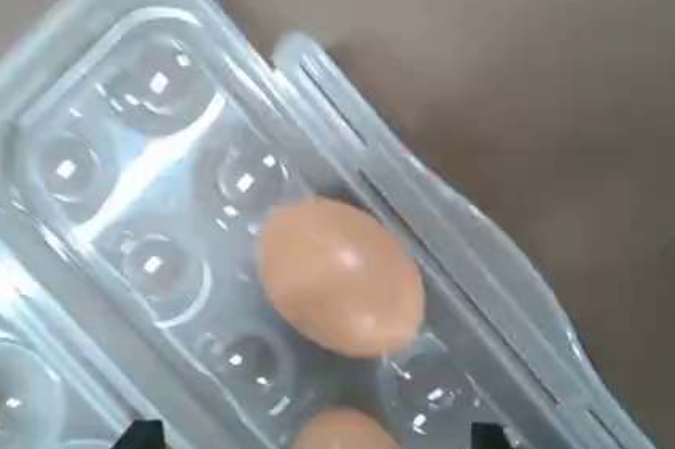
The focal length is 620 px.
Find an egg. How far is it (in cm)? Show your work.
Pixel: (338, 274)
Edges: (274, 212), (407, 345)
Apparent size = √((407 − 274)² + (345 − 212)²) = 188 px
True size ≈ 5.8 cm
Depth = focal length × true size / apparent size = 620 × 5.8 / 188 = 19.1 cm
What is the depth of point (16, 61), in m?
0.198
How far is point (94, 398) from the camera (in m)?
0.213
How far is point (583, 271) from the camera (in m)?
0.214
